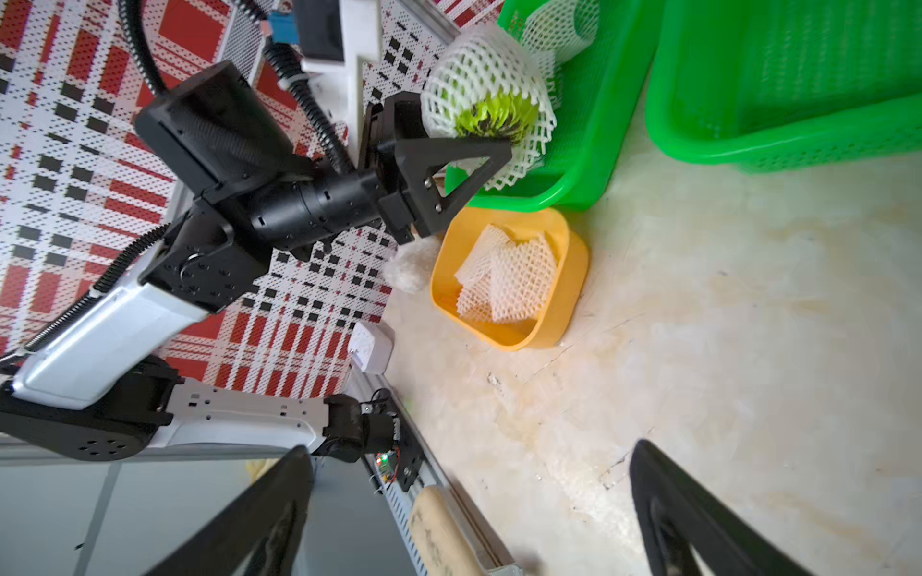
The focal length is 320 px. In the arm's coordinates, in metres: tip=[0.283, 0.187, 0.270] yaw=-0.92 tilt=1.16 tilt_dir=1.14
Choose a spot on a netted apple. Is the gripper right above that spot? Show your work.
Netted apple: pixel (491, 114)
Where the gripper would land: (716, 466)
Error right in the picture ≈ -0.016 m
Error up in the picture ≈ 0.194 m
Picture right, in the arm's axes = (cos(yaw), sin(yaw)) = (cos(-0.92), sin(-0.92)) = (0.606, -0.796)
Picture up, in the arm's axes = (-sin(yaw), cos(yaw)) = (0.796, 0.606)
Move = error right * picture right + error up * picture up = -0.016 * (0.606, -0.796) + 0.194 * (0.796, 0.606) = (0.145, 0.130) m
New position = tip + move = (0.283, 0.187) + (0.145, 0.130) = (0.428, 0.317) m
Distance to move = sqrt(0.145^2 + 0.130^2) = 0.195 m
Lined up (within 0.02 m)? 0.195 >= 0.02, so no
